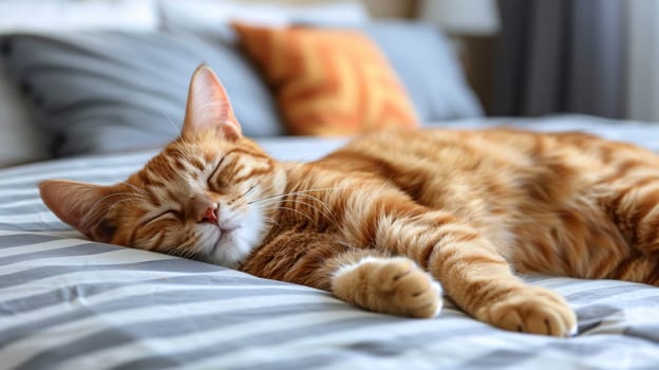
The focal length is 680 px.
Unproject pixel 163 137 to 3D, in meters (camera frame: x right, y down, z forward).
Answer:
(-0.53, -0.15, 2.16)

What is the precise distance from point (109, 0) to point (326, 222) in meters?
1.77

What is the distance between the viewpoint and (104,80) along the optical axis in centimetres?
215

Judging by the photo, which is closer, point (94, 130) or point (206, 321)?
point (206, 321)

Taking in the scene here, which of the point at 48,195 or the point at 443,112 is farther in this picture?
the point at 443,112

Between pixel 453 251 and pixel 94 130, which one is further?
pixel 94 130

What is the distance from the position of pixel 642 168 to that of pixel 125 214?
115 cm

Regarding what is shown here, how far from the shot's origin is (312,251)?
1.30 metres

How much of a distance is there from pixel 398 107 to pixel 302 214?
1.41 meters

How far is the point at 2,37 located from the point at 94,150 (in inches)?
21.3

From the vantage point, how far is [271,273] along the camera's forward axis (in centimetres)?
129

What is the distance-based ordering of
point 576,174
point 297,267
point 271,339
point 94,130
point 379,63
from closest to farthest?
point 271,339 < point 297,267 < point 576,174 < point 94,130 < point 379,63

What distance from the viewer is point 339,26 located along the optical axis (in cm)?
296

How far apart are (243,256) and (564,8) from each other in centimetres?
317

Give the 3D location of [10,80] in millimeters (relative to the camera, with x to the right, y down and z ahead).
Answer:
(-1006, -327, 2154)

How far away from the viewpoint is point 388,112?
8.71 feet

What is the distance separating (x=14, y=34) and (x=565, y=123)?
6.81 ft

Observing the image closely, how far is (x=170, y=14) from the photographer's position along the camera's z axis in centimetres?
282

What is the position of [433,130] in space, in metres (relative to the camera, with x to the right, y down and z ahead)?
(0.28, -0.14, 1.82)

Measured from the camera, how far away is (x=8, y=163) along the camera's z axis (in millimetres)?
1984

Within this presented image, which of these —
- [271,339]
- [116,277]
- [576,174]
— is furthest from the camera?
[576,174]

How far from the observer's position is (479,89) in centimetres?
459

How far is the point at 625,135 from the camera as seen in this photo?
234 cm
